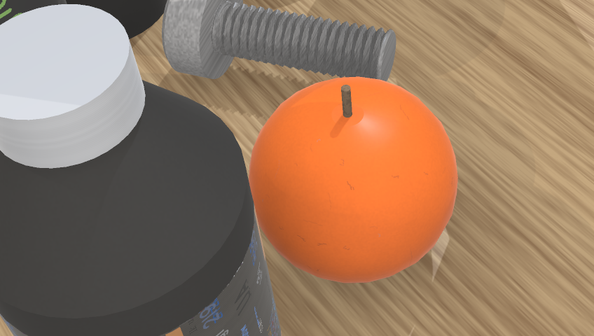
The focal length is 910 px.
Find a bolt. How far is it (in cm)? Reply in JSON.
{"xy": [270, 39], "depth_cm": 31.6}
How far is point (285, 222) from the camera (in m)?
0.25
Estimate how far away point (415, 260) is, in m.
0.26
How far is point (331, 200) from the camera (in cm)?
23.9
